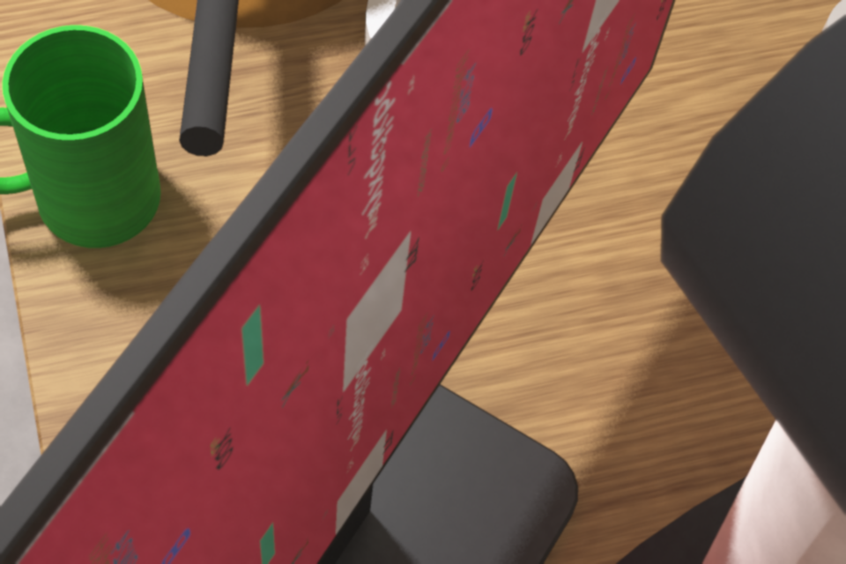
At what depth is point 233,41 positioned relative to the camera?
806mm

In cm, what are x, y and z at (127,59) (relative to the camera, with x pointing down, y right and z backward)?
(-11.7, -15.5, -81.7)

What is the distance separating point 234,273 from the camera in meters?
0.371

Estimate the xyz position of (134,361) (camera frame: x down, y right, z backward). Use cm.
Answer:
(1.8, -6.5, -35.2)

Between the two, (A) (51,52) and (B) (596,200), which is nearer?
(A) (51,52)

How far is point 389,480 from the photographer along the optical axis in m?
0.823

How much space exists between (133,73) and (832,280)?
0.611m

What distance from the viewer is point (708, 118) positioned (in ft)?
3.131

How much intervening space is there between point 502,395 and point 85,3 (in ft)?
1.179

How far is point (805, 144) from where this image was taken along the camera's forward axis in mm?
264

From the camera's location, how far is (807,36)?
3.241ft

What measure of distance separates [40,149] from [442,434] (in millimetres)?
258

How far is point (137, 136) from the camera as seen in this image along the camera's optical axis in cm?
81.8

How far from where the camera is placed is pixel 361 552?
31.68 inches

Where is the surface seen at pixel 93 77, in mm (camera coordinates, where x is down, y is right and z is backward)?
(-112, -180, -853)

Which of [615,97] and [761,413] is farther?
[761,413]

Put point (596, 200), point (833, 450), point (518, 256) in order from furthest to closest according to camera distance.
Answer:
point (596, 200)
point (518, 256)
point (833, 450)

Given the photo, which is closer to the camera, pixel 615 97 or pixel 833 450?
pixel 833 450

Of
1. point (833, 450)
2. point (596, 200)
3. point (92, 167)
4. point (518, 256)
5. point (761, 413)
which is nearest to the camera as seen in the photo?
point (833, 450)

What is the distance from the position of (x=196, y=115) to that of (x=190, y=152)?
20 millimetres

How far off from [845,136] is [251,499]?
0.295 m

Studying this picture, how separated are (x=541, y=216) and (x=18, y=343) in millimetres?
1180

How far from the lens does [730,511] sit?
462mm
